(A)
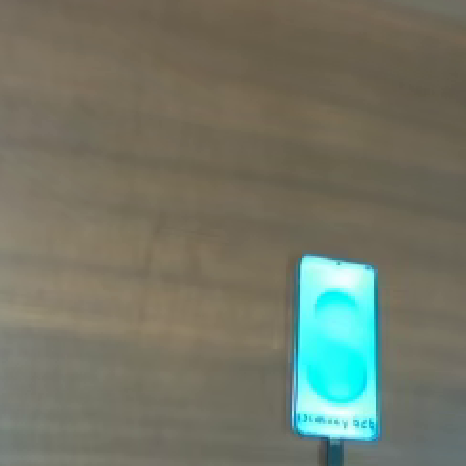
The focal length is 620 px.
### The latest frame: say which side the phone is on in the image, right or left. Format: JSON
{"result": "right"}

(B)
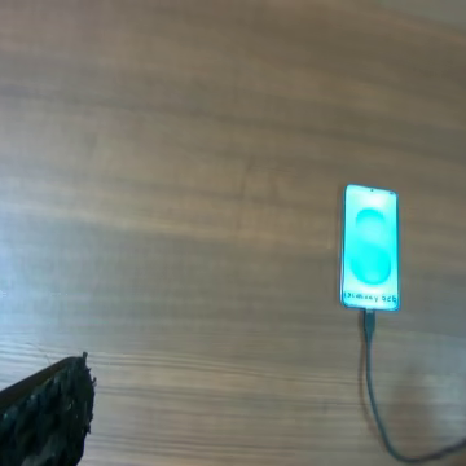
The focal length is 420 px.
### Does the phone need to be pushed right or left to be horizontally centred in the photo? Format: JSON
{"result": "left"}

